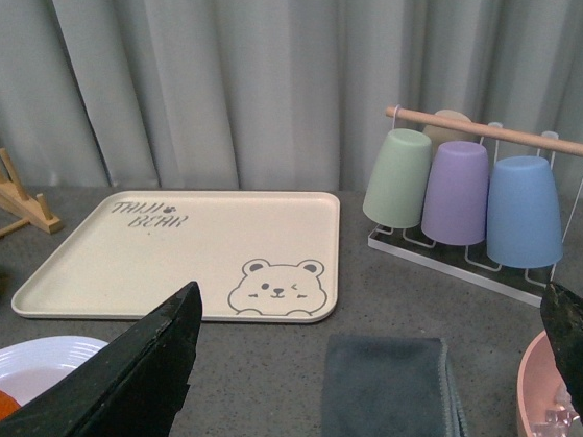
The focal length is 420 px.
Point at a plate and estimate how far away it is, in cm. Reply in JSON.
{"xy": [259, 251], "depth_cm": 56.6}
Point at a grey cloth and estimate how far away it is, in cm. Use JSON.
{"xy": [388, 387], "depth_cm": 37.5}
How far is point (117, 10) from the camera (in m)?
0.583
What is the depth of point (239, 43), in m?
0.597
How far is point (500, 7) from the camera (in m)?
0.598
